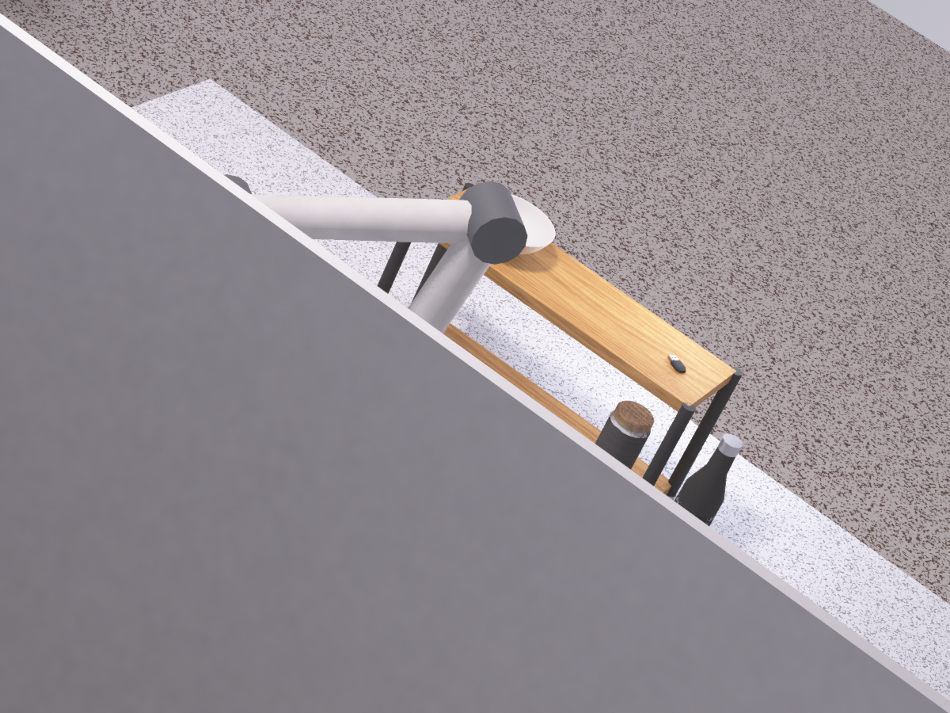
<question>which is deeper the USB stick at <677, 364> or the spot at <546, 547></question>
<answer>USB stick at <677, 364></answer>
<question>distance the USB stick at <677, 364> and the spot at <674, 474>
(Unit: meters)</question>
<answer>0.23</answer>
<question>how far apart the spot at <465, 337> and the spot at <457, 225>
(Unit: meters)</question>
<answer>0.43</answer>
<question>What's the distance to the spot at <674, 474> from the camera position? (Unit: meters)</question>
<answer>3.66</answer>
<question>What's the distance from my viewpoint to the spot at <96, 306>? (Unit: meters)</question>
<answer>2.95</answer>
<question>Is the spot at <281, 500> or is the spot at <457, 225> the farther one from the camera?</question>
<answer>spot at <457, 225></answer>
